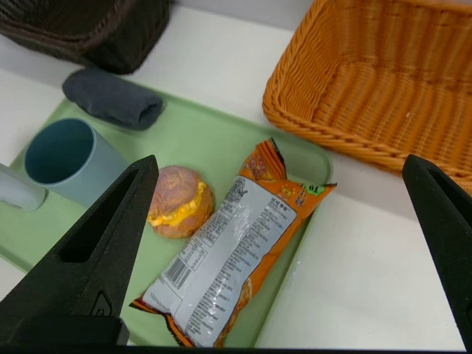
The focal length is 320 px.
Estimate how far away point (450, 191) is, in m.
0.097
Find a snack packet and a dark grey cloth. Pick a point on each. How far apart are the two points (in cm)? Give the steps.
Snack packet: at (208, 283), depth ≈ 27.9 cm
Dark grey cloth: at (117, 101), depth ≈ 38.3 cm
Offset across the image ≈ 22.3 cm
Depth offset = 38.3 − 27.9 = 10.4 cm
Straight-line distance = √(offset across the image² + depth offset²) = √(22.3² + 10.4²) = 24.6 cm
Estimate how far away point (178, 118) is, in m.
0.417
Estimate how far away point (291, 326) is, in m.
0.302
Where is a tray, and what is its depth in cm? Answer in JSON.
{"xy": [200, 139], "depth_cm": 39.9}
